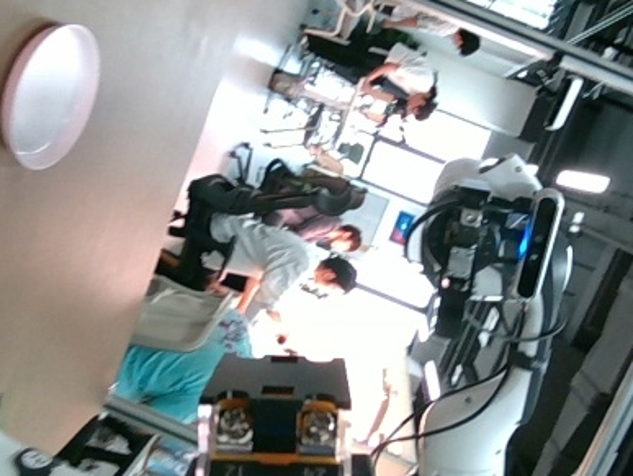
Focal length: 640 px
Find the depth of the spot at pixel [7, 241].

Relative to the camera, the spot at pixel [7, 241] sits at a depth of 79.9 centimetres.

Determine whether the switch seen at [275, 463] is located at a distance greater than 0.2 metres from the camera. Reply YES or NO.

NO

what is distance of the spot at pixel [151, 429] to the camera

The spot at pixel [151, 429] has a depth from the camera of 146.0 centimetres.

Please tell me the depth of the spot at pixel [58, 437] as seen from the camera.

In this image, the depth of the spot at pixel [58, 437] is roughly 124.2 centimetres.

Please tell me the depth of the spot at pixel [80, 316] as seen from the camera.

The range from the camera to the spot at pixel [80, 316] is 112.8 centimetres.

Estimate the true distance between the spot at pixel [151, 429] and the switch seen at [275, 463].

The straight-line distance between the spot at pixel [151, 429] and the switch seen at [275, 463] is 144.6 centimetres.

